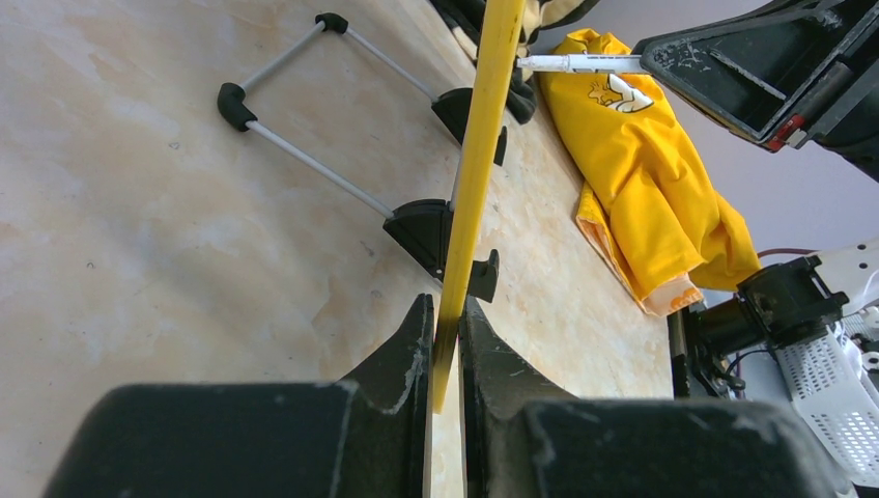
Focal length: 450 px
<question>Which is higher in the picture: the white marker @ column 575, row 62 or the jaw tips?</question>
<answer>The white marker @ column 575, row 62 is higher in the picture.</answer>
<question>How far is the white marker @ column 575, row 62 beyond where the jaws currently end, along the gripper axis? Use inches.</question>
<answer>6.3 in along the approach axis.</answer>
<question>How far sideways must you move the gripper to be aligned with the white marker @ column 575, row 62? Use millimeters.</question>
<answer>Approximately 72 mm right.</answer>
